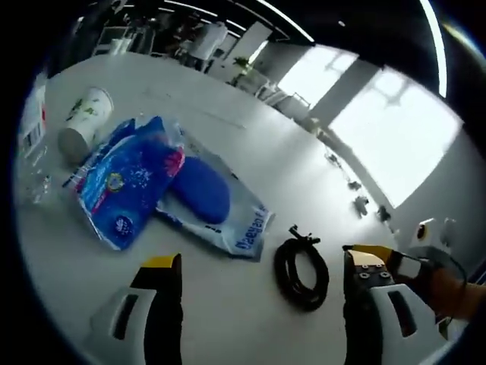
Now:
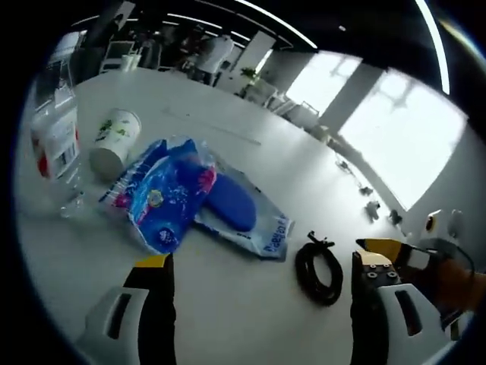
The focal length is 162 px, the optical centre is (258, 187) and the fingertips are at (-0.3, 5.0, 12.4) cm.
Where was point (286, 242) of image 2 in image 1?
[262, 237]
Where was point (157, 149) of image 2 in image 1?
[124, 129]
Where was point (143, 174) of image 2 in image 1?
[104, 155]
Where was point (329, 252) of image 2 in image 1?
[313, 250]
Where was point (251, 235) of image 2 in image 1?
[222, 228]
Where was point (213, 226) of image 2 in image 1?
[177, 216]
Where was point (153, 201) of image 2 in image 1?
[111, 186]
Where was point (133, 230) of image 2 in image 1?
[86, 217]
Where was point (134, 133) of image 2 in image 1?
[103, 112]
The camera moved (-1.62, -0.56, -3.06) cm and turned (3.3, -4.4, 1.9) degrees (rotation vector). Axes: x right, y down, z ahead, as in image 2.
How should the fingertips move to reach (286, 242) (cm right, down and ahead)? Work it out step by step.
In image 1: (262, 237)
Lens distortion: small
Corrected for the turn = (262, 237) rotated by (-3.3, 4.4, -1.9) degrees = (277, 247)
Shift in x = 277 - 286 = -9 px, too small to triangulate
Estimated depth ≈ 20.0 cm
Right of the camera ≈ 3.7 cm
Down from the camera ≈ 7.2 cm
From the fingertips = (right, down, depth) - fingertips = (3.7, 7.2, 20.0) - (-0.3, 5.0, 12.4) = (4.0, 2.2, 7.6) cm
Is that point where the fingertips would close? no
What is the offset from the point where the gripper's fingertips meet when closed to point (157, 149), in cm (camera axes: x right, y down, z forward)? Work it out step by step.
In image 1: (124, 129)
Lens distortion: too large to triangulate
Estimated depth ≈ 18.1 cm
Right of the camera ≈ -13.5 cm
Down from the camera ≈ -5.0 cm
From the fingertips = (right, down, depth) - fingertips = (-13.5, -5.0, 18.1) - (-0.3, 5.0, 12.4) = (-13.2, -10.0, 5.7) cm
Is that point where the fingertips would close? no
